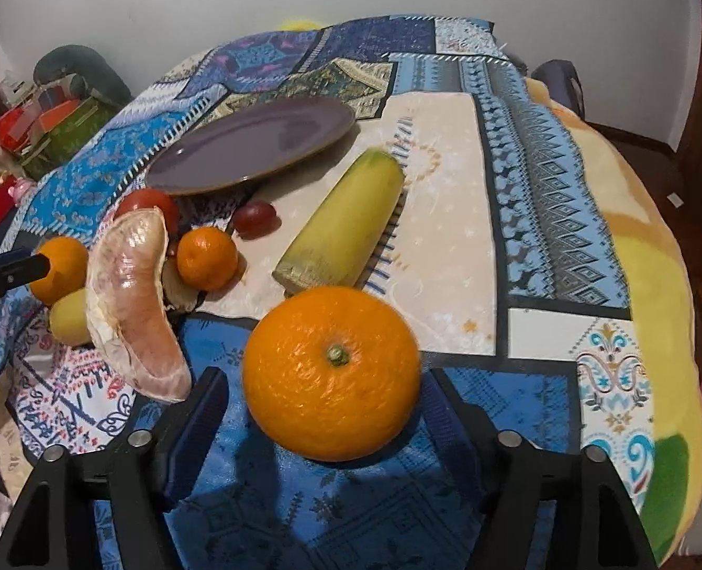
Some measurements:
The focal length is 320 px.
From the viewpoint of this photo, the spot at pixel (104, 333) is 12 centimeters away.
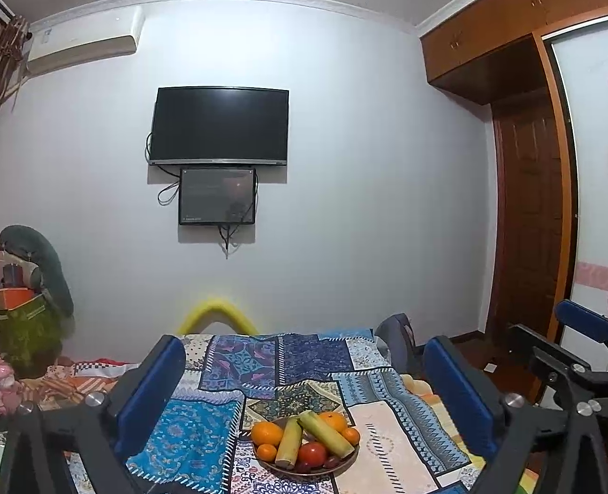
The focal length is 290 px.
From the viewpoint of this photo, the spot at pixel (386, 395) is 63 centimeters away.
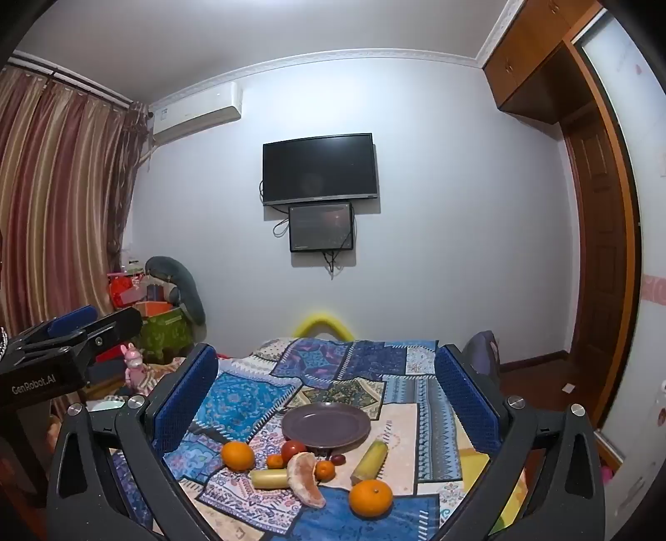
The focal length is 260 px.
From the viewpoint of this photo, the spot at pixel (136, 117) is 151 centimeters away.
